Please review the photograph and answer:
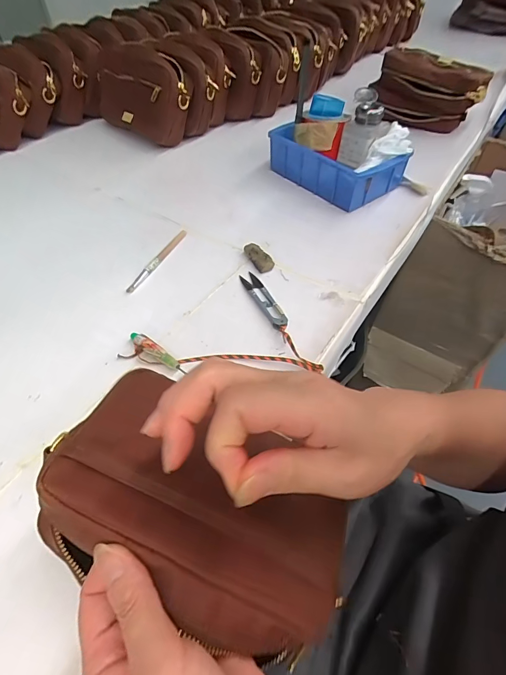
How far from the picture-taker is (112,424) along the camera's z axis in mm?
232

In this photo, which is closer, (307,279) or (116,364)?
(116,364)

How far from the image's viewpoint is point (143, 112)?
0.707m

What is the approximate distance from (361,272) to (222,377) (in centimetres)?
34.5

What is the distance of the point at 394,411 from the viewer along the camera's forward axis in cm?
21.2

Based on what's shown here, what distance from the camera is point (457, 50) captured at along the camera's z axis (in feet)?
4.731

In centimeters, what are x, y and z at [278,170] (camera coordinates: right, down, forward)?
(4.5, -29.1, 65.7)

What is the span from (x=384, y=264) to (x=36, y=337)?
0.431 metres

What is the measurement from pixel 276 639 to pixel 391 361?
0.835 metres

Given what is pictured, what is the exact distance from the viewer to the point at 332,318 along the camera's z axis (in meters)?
0.430

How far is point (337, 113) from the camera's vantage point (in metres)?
0.642

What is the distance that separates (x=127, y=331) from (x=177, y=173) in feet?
1.269

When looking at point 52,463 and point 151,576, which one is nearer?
point 151,576

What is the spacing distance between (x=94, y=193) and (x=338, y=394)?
602 mm

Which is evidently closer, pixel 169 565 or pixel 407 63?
pixel 169 565

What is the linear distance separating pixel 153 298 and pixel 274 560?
32.4 centimetres

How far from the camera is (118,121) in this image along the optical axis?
73.8 cm

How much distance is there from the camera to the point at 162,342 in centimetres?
41.1

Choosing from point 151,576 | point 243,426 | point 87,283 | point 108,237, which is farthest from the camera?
point 108,237

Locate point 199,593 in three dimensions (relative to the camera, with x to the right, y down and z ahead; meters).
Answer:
(-0.027, 0.128, 0.189)

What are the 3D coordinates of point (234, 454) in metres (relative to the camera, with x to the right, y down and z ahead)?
(-0.008, 0.051, 0.164)

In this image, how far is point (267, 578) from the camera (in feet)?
0.659

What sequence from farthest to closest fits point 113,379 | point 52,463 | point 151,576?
point 113,379, point 52,463, point 151,576
